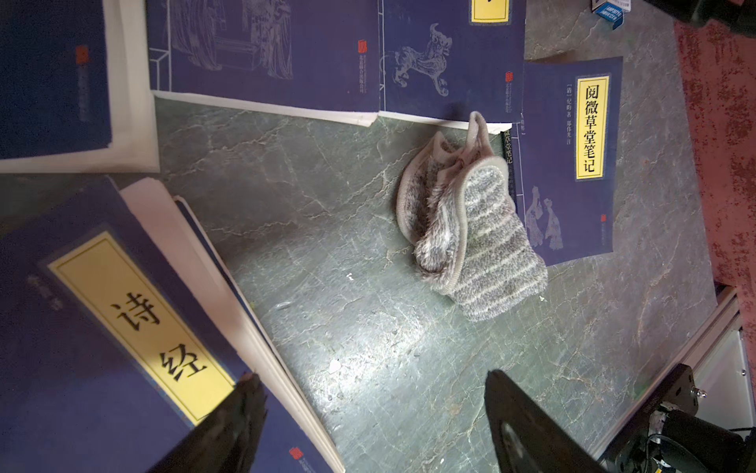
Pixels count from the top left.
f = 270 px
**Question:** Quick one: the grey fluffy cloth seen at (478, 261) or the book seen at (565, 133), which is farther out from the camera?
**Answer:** the book

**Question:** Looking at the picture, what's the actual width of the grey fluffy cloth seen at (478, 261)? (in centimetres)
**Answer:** 7.3 cm

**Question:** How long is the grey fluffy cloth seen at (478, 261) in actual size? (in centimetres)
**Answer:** 13.3 cm

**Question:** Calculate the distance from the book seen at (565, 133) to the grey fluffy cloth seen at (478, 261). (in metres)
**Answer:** 0.183 m

